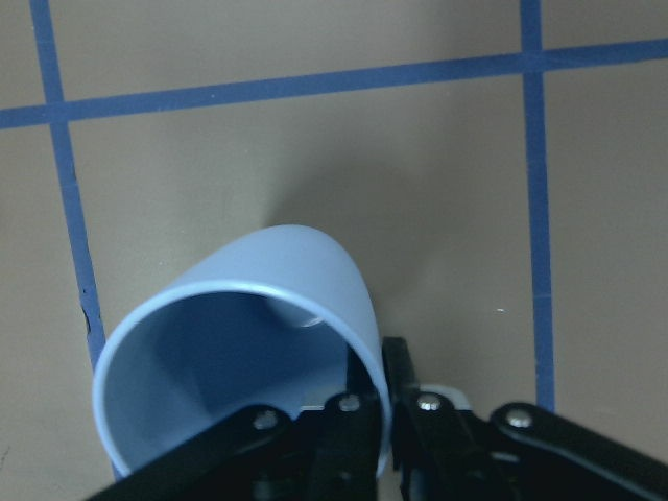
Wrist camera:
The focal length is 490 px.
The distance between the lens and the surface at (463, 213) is 0.247 meters.
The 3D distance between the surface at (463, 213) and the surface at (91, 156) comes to 0.192 meters.
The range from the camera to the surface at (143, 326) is 0.156 meters.
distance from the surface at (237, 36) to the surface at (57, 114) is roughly 0.100 meters
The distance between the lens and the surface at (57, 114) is 0.247 meters.
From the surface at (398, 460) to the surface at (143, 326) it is 0.089 meters.
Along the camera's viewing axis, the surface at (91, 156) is 0.250 meters out.
